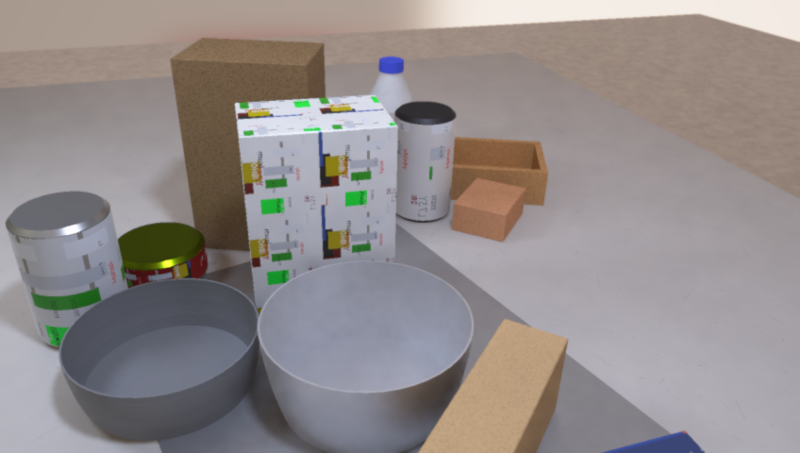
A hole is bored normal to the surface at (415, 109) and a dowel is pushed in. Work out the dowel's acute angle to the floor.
90 degrees
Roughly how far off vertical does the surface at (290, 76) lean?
0 degrees
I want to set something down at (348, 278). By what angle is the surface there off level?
85 degrees
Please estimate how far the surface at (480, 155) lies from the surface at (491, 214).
18 centimeters
